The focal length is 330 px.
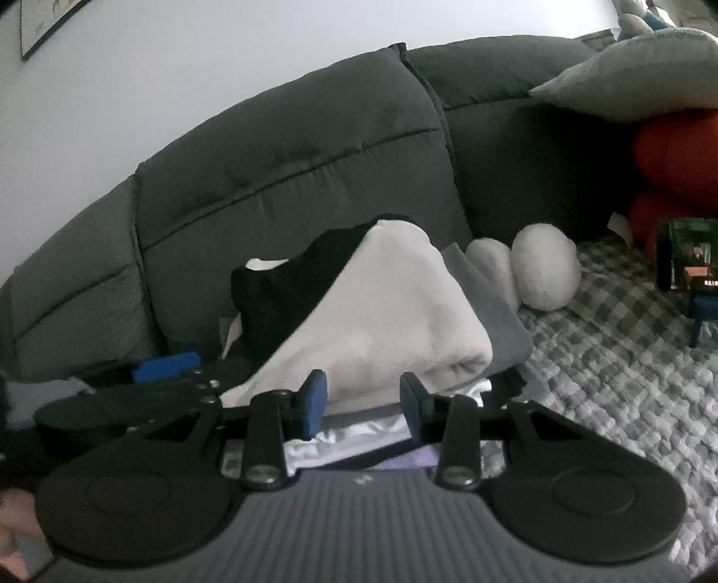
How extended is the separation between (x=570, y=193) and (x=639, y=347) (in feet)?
1.00

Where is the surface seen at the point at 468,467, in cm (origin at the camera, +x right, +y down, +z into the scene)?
(2.2, 3.4, 5.9)

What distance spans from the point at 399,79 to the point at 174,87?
527mm

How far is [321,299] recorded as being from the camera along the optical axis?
259 mm

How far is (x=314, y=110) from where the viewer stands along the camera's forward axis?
472 millimetres

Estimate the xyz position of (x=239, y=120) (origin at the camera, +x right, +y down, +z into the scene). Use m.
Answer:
(-0.211, -0.309, 0.498)

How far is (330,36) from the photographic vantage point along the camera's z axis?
0.59 meters

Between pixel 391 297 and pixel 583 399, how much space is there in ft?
0.72

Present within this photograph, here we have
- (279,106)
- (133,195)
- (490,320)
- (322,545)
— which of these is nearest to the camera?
(322,545)

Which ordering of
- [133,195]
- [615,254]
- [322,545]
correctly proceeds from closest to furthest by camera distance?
1. [322,545]
2. [615,254]
3. [133,195]

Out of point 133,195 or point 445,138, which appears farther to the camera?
point 133,195

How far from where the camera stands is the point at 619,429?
21.1 centimetres

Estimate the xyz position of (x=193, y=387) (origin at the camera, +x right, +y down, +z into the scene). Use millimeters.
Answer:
(-87, 47, 154)

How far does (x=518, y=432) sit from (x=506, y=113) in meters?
0.58

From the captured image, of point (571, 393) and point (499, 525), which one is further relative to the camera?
point (571, 393)

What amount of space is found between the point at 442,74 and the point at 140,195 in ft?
2.09

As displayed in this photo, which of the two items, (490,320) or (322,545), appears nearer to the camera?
(322,545)

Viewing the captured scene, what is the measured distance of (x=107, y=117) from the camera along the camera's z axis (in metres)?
0.56

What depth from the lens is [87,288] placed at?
50.3 cm

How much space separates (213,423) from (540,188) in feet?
1.83

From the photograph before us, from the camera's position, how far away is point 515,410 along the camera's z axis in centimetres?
8.1

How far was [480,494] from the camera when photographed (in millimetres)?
52

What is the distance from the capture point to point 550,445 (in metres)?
0.06
